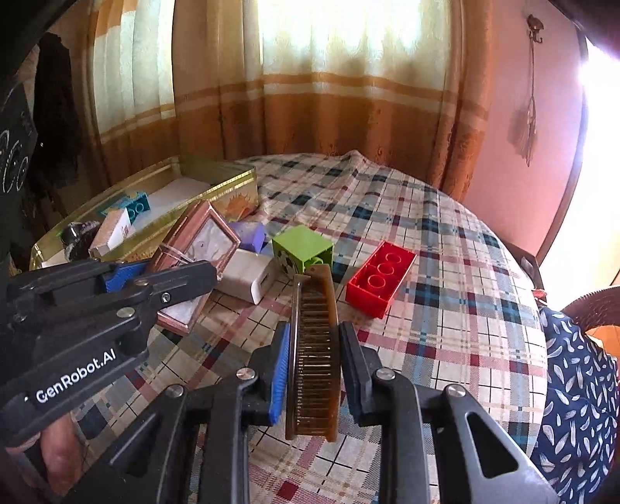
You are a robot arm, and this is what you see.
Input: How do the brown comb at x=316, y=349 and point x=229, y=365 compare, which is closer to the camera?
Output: The brown comb at x=316, y=349 is nearer the lens.
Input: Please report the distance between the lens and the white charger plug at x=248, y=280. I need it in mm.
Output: It's roughly 164 millimetres from the lens.
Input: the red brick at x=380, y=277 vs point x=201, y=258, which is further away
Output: The red brick at x=380, y=277, by depth.
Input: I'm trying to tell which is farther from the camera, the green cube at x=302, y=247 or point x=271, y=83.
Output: Point x=271, y=83 sits farther back.
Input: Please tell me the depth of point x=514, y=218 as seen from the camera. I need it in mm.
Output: 624 millimetres, roughly.
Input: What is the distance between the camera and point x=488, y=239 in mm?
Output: Approximately 226 millimetres.
